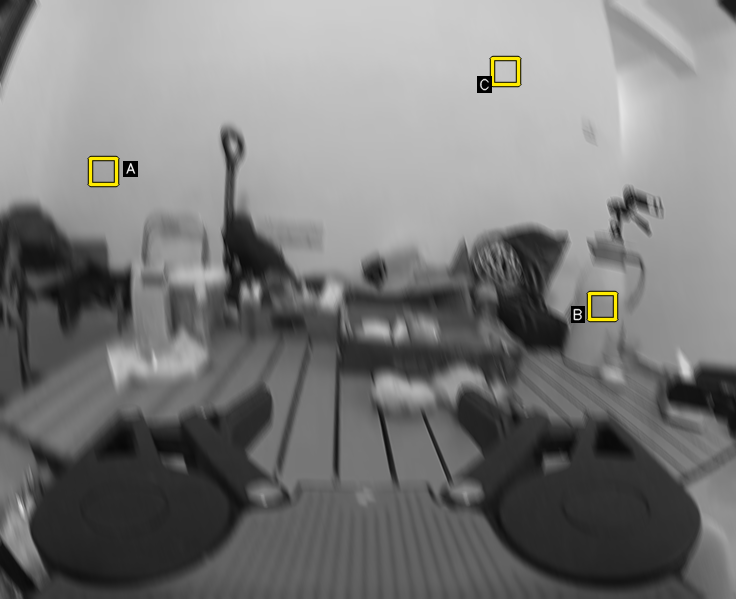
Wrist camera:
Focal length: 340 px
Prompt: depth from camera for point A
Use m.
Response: 1.104 metres

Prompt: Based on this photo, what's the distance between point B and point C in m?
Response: 1.154 metres

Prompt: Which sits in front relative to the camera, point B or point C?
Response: point B

